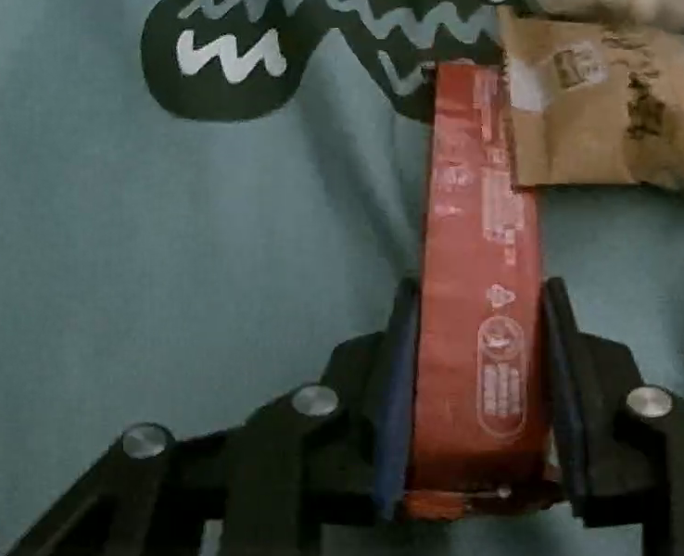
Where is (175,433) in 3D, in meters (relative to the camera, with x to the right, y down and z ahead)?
(-0.043, 0.040, 0.137)

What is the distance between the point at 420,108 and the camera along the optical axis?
162mm

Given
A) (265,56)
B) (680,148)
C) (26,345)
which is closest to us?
(680,148)

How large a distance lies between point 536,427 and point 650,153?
77mm

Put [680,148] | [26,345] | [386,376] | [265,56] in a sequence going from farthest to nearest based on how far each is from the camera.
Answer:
1. [265,56]
2. [26,345]
3. [680,148]
4. [386,376]

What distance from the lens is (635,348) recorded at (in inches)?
5.08

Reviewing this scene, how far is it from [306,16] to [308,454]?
140 mm

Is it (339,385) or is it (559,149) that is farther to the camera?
(559,149)

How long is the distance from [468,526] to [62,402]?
10.7 cm

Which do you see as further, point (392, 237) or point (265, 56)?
point (265, 56)

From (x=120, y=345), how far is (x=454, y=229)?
0.306ft

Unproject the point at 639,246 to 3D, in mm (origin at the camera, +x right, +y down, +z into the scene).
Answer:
(79, -6, 138)

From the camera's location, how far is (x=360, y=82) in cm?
15.9

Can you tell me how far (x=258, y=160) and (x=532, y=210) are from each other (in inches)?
3.16

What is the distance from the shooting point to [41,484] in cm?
13.4

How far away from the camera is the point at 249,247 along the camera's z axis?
152 mm

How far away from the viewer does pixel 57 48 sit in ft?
0.611

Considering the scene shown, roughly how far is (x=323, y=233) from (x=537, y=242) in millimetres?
57

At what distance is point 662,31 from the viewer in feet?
0.471

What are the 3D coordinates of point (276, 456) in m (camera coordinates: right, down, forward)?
(-0.010, 0.024, 0.075)

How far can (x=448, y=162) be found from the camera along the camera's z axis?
133mm

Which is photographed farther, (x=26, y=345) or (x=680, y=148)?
(x=26, y=345)

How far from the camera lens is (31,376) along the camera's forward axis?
0.474ft
